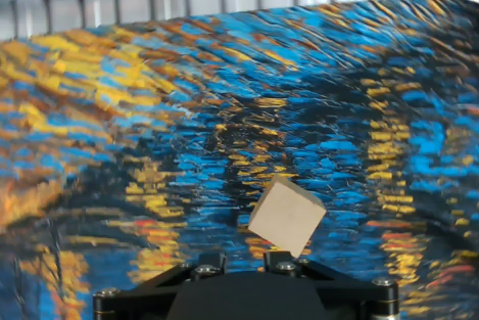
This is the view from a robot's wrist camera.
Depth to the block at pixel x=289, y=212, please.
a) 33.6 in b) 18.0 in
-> b) 18.0 in
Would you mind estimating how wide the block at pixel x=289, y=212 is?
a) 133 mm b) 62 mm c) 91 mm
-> b) 62 mm
